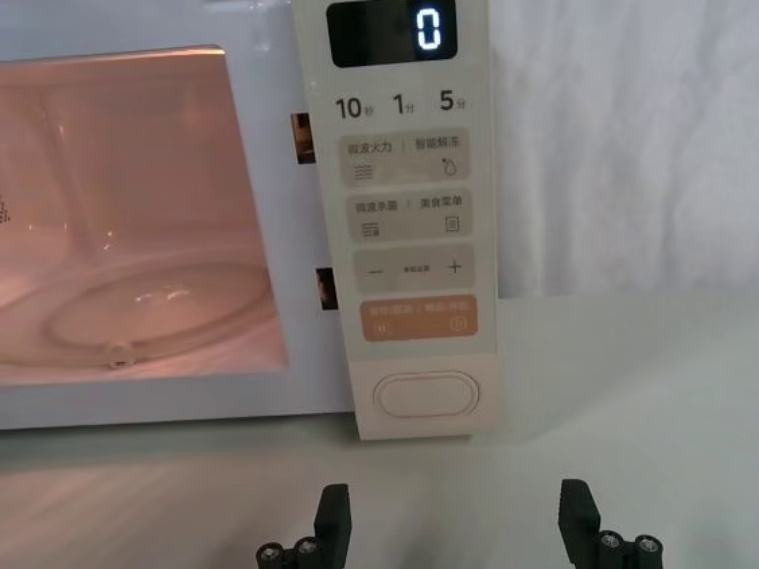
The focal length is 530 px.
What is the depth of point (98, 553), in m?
0.258
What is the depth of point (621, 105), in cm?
51.1
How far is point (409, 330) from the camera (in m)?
0.275
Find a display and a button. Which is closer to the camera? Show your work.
Display: at (386, 30), depth ≈ 21.7 cm
Button: at (411, 396), depth ≈ 29.2 cm
Comparison: 21.7 < 29.2
Closer: display
